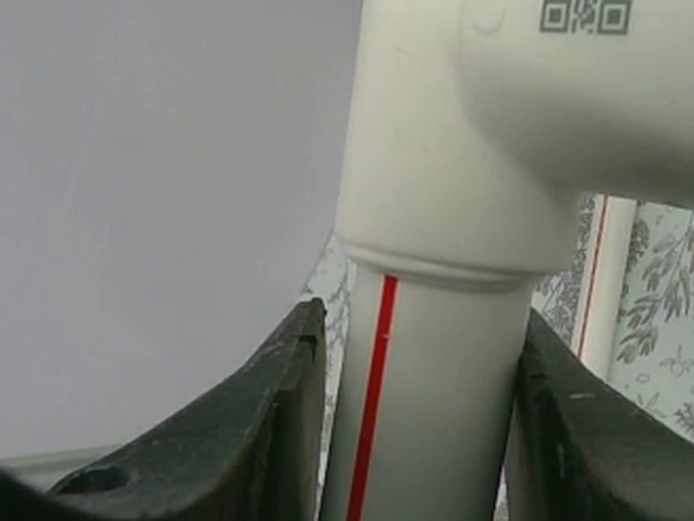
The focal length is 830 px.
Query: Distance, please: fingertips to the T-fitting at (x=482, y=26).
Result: 6.7 centimetres
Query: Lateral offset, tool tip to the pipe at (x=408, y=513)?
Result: 0.1 centimetres to the left
